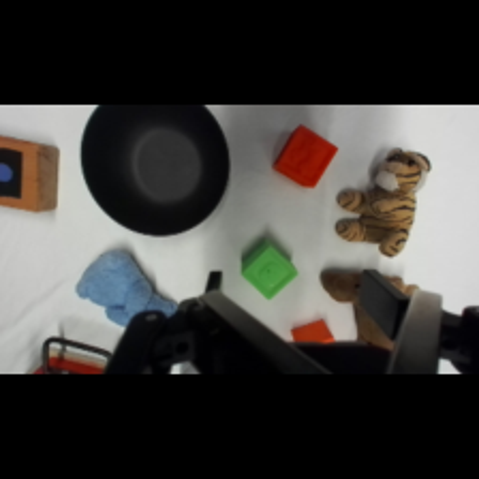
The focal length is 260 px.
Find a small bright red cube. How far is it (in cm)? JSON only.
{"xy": [304, 157], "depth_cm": 31.7}
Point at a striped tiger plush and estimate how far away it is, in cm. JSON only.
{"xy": [379, 206], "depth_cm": 32.0}
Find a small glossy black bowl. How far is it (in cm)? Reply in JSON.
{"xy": [157, 167], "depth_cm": 36.1}
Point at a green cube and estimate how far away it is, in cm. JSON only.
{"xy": [268, 268], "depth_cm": 34.9}
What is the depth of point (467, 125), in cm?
35.9
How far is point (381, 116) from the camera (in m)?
0.354
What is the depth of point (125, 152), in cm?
34.6
